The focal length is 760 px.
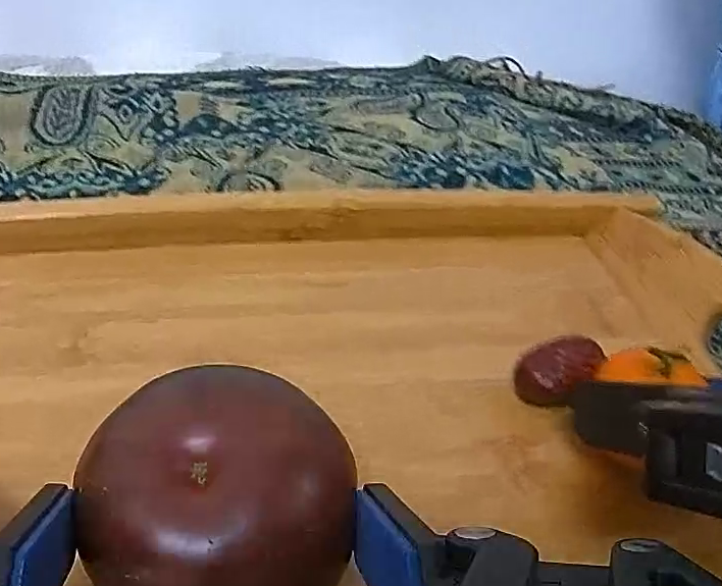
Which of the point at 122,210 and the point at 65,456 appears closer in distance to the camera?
the point at 65,456

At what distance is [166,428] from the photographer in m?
0.140

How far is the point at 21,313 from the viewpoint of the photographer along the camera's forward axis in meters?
0.242

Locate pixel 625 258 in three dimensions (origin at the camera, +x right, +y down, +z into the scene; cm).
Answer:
(11.4, -1.5, 31.2)

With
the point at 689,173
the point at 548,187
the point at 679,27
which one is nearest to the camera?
the point at 548,187

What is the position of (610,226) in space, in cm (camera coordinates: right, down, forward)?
(11.2, -2.9, 32.6)

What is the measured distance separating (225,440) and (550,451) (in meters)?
0.124

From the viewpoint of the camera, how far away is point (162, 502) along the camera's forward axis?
5.10 inches

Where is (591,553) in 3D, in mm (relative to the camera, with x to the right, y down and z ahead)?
(67, 71, 198)

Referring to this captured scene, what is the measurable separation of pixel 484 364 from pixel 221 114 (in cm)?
24.3

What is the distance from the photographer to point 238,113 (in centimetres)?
42.9

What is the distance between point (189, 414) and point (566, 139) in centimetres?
38.5

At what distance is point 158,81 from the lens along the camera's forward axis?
0.486 m

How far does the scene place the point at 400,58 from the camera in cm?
62.5

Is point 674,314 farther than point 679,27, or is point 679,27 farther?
point 679,27

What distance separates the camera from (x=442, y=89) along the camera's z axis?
1.694 feet

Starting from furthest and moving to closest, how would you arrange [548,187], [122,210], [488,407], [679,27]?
1. [679,27]
2. [548,187]
3. [122,210]
4. [488,407]

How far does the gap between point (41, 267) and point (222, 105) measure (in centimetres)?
20.3

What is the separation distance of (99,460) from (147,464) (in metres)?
0.012

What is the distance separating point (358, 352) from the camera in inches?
9.87

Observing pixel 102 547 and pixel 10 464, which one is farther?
pixel 10 464

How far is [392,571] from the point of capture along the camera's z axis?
0.120 m

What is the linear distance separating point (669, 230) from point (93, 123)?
0.292 m
